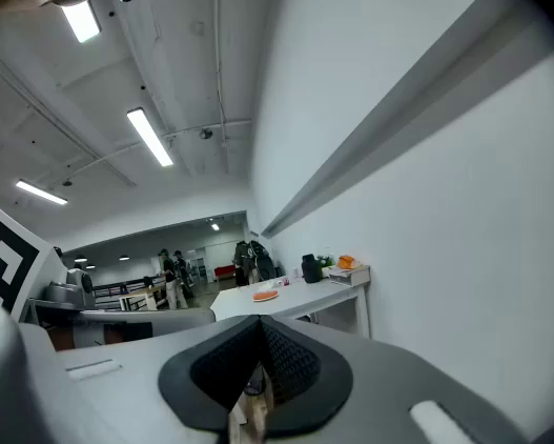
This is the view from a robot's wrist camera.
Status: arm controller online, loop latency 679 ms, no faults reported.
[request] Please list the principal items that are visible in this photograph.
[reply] The photograph shows a black gripper, a white table with several small items on it, ceiling lights, white walls, and dark garments hanging in the background.
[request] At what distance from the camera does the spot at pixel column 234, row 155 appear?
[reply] The camera is 3.03 metres from the spot at pixel column 234, row 155.
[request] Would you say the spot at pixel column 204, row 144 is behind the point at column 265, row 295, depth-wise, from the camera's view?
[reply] yes
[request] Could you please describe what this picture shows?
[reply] The picture shows a wide-angle view from behind a black gripper, looking along a white wall towards a white table and an open work area beyond it.
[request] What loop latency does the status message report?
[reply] The reported loop latency is 679 ms.
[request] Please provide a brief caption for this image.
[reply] Gripper's view of a white-walled workspace
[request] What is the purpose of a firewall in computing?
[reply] A firewall monitors network traffic and blocks connections that its rules do not permit.
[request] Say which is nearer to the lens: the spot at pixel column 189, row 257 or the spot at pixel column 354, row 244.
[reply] Pretty sure it's the spot at pixel column 354, row 244.
